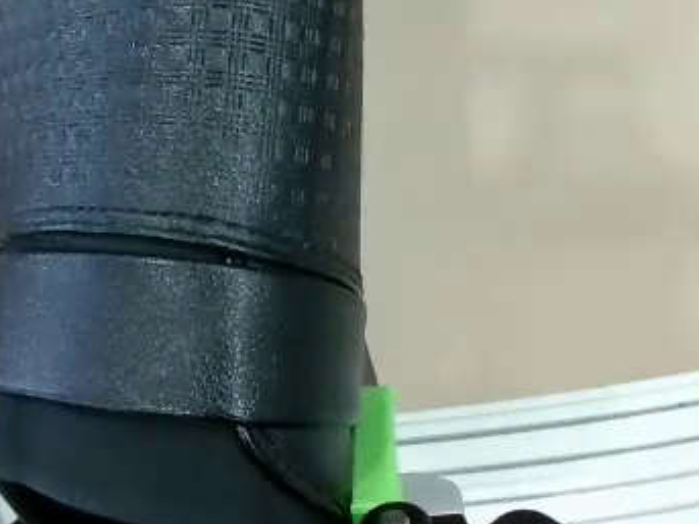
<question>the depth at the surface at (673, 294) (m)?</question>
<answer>0.376 m.</answer>
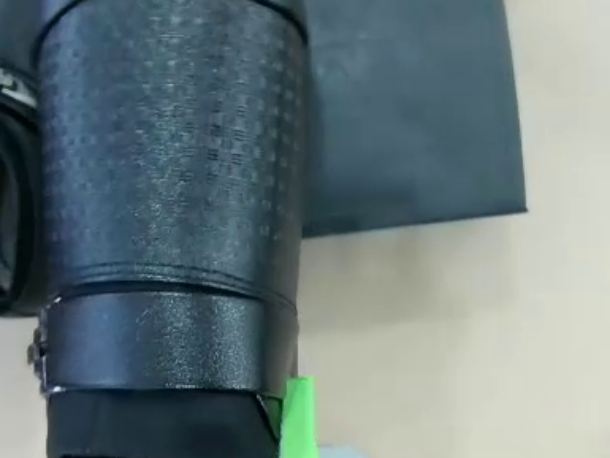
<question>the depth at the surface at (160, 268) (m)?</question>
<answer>0.113 m.</answer>
